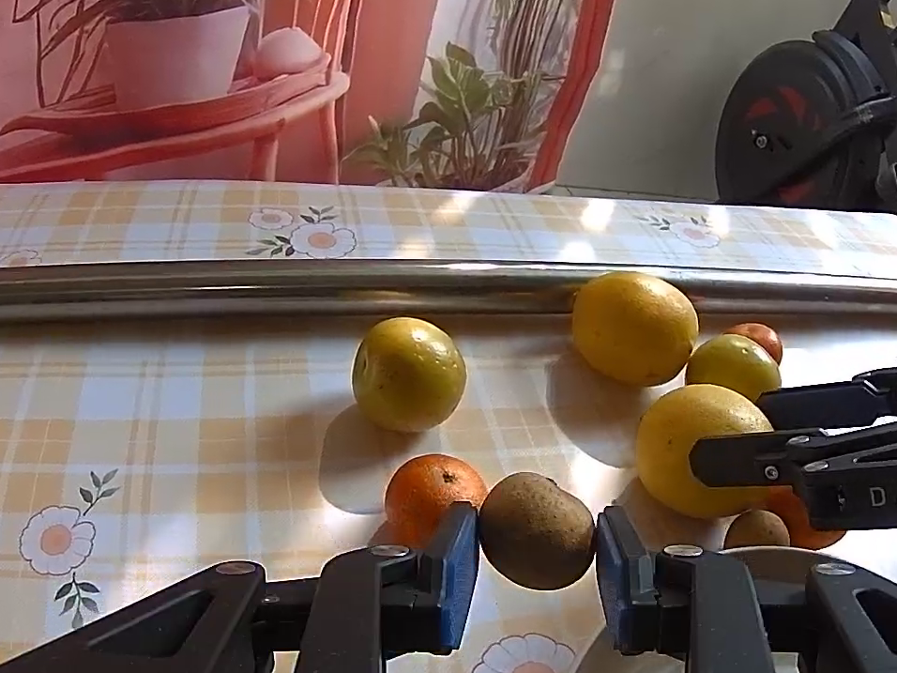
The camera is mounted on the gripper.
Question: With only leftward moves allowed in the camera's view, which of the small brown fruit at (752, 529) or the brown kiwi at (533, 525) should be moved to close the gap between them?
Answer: the small brown fruit

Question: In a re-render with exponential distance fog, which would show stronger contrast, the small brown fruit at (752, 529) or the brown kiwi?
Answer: the brown kiwi

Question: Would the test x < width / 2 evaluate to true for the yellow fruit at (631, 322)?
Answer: no

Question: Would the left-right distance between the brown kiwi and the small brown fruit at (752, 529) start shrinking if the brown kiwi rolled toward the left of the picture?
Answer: no

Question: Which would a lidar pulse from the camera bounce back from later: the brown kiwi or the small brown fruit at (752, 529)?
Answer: the small brown fruit

